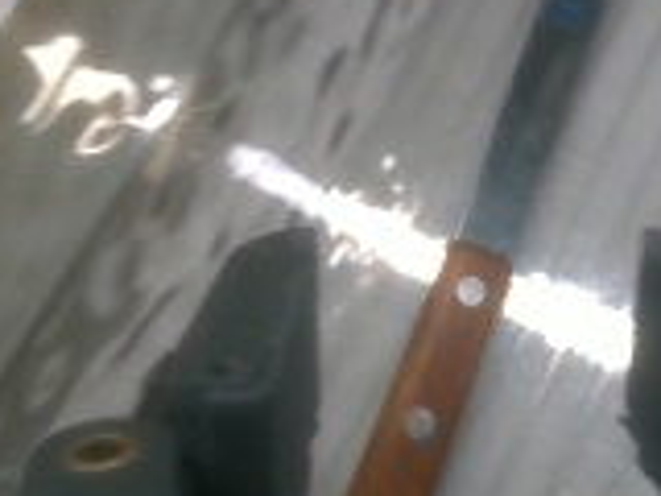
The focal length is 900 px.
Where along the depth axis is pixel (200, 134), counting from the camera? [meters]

It's 0.14m away.

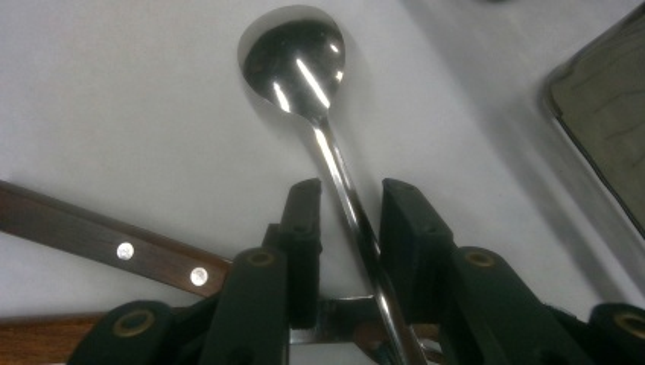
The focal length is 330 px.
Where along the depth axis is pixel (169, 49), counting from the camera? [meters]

It's 0.13m away.

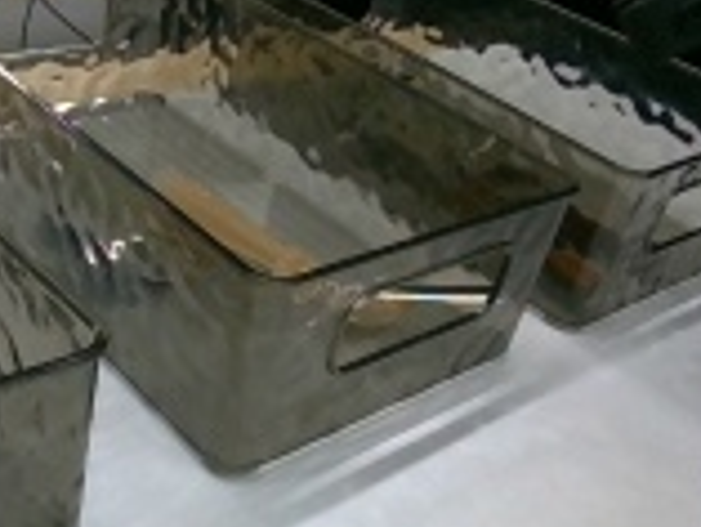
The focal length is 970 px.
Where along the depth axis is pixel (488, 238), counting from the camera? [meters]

It's 0.33m away.

